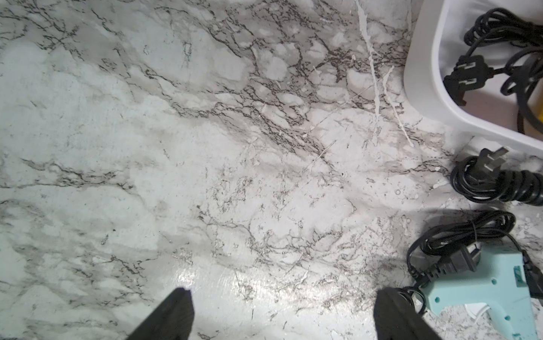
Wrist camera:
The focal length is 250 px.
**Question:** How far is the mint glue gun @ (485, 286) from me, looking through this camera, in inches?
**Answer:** 9.5 inches

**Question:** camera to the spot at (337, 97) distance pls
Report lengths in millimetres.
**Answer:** 243 millimetres

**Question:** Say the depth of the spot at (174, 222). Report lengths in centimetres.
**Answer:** 24.8 centimetres

